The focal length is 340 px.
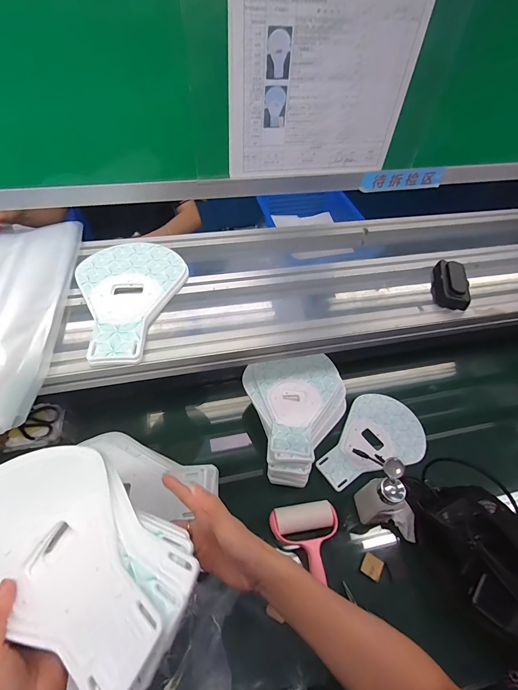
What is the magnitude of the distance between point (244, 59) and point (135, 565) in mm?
506

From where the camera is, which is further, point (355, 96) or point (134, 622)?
point (355, 96)

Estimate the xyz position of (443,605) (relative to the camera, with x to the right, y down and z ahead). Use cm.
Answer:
(29.3, 41.3, 53.5)

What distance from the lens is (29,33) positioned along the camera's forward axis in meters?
0.65

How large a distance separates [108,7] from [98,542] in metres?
0.91

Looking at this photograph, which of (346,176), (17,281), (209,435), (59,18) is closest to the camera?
(346,176)

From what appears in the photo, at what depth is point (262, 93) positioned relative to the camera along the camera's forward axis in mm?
374

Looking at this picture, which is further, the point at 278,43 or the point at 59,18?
the point at 59,18

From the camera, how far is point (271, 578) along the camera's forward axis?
1.107 feet

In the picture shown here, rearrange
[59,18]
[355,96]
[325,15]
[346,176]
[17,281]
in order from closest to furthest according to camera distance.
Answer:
[325,15]
[355,96]
[346,176]
[17,281]
[59,18]

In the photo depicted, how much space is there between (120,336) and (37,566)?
0.28 meters

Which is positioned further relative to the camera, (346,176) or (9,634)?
(346,176)

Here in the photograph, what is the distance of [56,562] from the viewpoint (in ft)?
1.06

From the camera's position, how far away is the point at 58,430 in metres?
0.70

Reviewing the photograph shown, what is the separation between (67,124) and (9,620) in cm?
86.5

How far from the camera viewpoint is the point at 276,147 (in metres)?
0.42

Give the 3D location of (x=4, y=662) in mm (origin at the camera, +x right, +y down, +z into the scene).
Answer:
(-211, 264, 281)

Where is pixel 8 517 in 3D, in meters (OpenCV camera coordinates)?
(-0.249, 0.172, 0.335)

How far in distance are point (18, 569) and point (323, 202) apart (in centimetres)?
124.8

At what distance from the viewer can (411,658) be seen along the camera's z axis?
0.33 m

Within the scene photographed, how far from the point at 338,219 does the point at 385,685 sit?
118.1cm

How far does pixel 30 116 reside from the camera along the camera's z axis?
70.0 centimetres

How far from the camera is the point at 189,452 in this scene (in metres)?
1.07
